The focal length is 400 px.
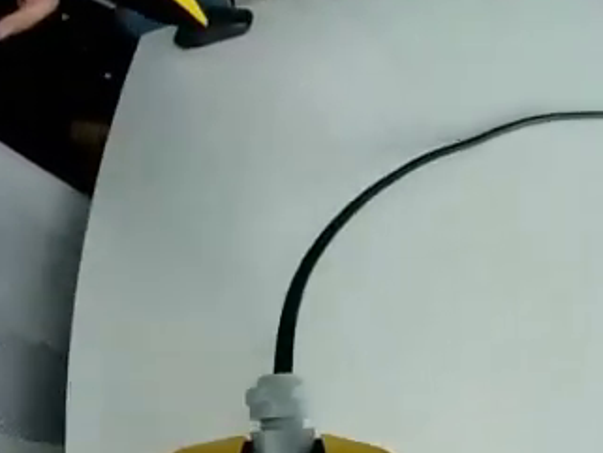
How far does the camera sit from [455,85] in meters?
0.326

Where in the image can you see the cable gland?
[282,423]

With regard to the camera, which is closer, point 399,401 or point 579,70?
point 399,401

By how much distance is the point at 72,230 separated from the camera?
1.067 ft

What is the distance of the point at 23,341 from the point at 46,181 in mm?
156

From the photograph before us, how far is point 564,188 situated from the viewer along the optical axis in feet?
0.801

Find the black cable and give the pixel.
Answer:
[290,307]

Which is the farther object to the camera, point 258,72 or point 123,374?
point 258,72

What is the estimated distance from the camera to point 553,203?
0.780 feet

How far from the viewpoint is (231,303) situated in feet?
0.741

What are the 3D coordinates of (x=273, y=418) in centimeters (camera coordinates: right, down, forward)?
(-0.8, 5.6, 10.8)

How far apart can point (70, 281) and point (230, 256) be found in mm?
166

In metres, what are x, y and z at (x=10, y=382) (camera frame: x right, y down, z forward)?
(-0.208, 0.111, 0.213)

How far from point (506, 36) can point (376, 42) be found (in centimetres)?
16.0

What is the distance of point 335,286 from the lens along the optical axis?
0.735ft

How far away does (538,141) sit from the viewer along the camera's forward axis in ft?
0.901

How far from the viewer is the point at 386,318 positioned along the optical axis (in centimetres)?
20.9

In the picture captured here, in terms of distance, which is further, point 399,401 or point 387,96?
point 387,96

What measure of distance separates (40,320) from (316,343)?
22.2 centimetres
